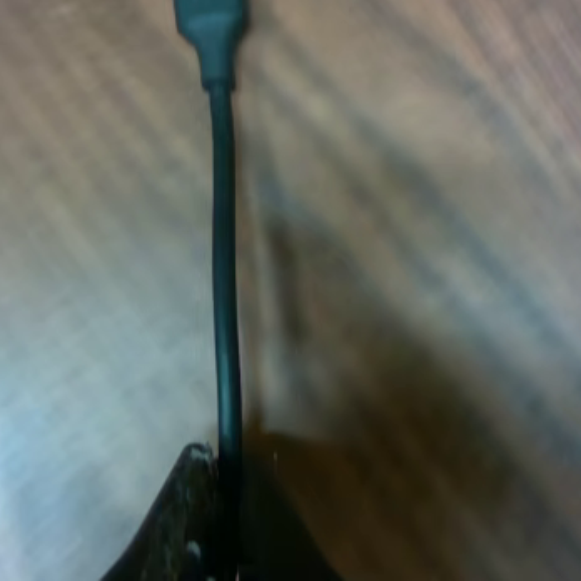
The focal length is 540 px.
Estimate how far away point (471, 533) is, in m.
0.099
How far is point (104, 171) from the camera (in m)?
0.113
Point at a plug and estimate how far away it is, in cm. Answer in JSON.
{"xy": [206, 20], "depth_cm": 10.7}
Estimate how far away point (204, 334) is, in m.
0.108
